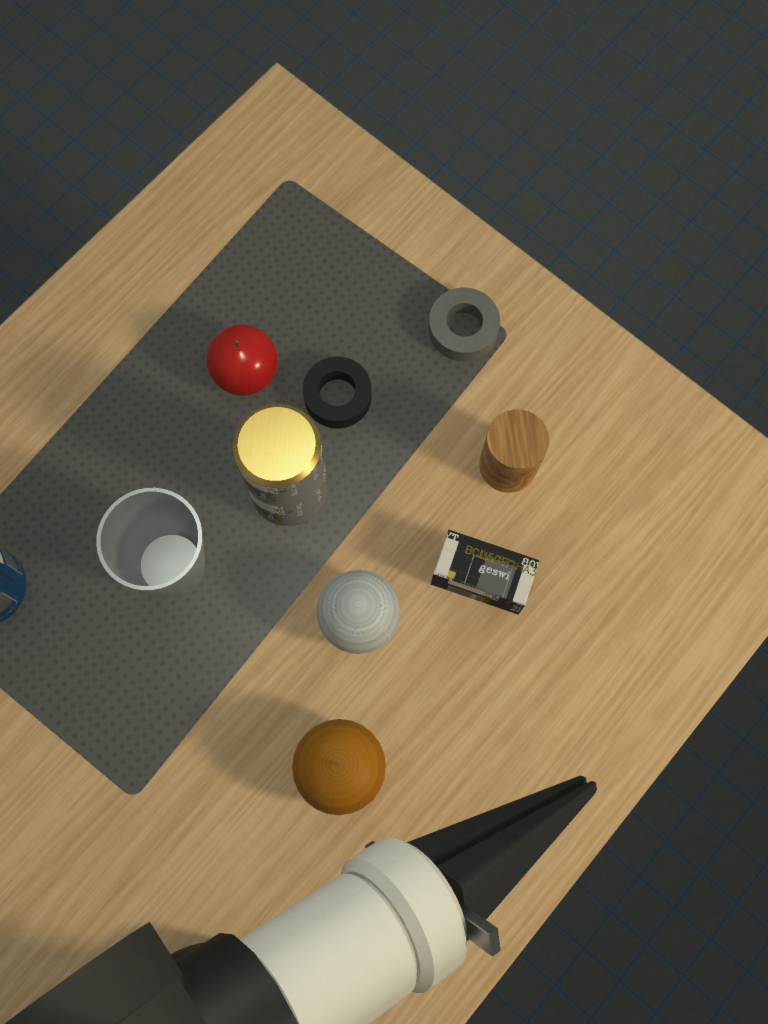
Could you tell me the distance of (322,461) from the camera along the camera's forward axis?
0.841 meters

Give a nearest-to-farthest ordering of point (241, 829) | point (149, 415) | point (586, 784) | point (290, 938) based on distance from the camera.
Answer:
point (290, 938), point (586, 784), point (241, 829), point (149, 415)

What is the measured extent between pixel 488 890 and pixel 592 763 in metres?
0.359

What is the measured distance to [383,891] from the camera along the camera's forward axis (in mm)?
502

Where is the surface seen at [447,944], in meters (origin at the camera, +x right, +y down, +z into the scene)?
(0.029, 0.198, 0.500)

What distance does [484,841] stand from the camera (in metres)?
0.548

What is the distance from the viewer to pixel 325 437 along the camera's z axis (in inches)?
37.09

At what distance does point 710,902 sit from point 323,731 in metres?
0.838

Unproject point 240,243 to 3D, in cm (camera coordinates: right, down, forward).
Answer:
(-13.0, -24.4, 99.1)

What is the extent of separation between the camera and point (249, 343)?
90.5 cm

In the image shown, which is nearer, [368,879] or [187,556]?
[368,879]

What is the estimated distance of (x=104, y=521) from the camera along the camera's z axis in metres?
0.826

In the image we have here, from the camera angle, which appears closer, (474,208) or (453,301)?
(453,301)

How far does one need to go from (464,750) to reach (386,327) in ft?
1.225

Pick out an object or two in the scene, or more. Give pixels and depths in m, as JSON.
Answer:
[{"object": "box", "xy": [484, 572], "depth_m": 0.867}]

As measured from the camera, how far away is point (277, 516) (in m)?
0.889

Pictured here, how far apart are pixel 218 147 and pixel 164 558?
0.395 m

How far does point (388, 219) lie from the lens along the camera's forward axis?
39.31 inches
